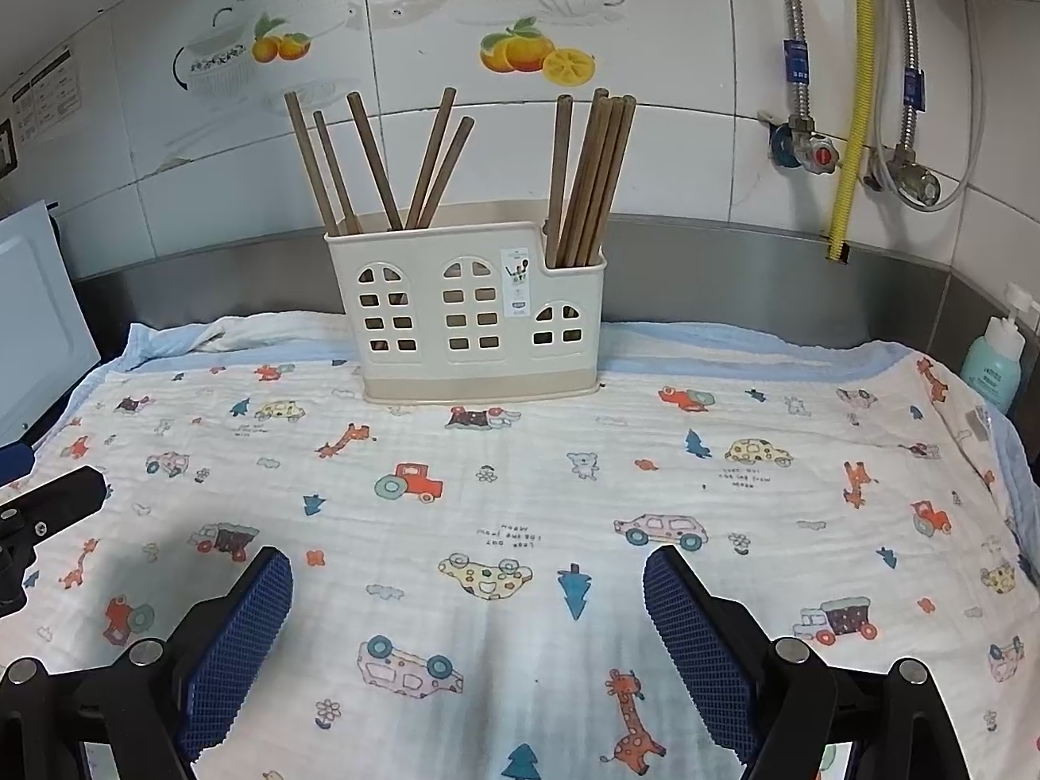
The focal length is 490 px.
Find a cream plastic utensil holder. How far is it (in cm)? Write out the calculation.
Position in the image: (450, 315)
Edge pixels: (346, 311), (601, 295)
Span in the image = √((601 - 346)² + (311 - 295)²) = 256 px
Real span ≈ 18.8 cm
Depth = focal length · real span / span in the image = 490 · 18.8 / 256 = 36.0 cm
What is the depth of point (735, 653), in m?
0.06
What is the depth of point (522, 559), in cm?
26.3
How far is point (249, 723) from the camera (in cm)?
19.2
